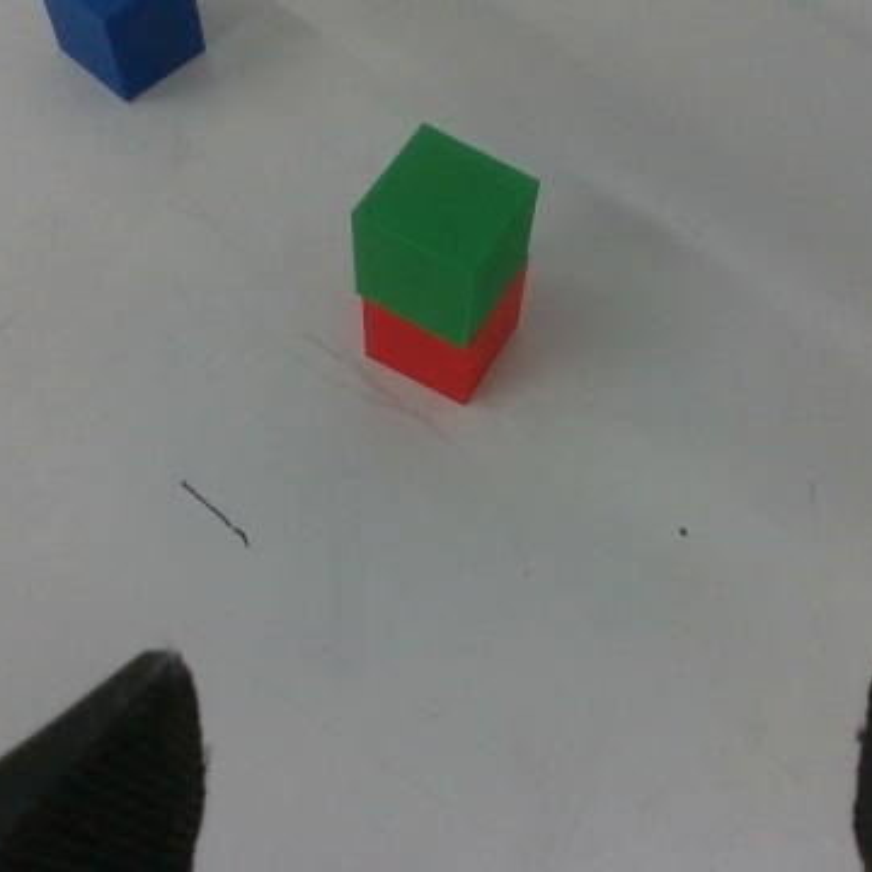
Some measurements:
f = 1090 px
**Determine if the end effector, advanced 20 centimetres along its pointing direction, would still be short of the green cube seen at <446, 207>. Return a boolean.**
True

**Estimate the left/right move needed to align the gripper with the green cube seen at <446, 207>. (in centimetres)**
1.7 centimetres to the left.

**Which one, up or down in the camera frame, makes the tool point straight at the green cube seen at <446, 207>?**
Up.

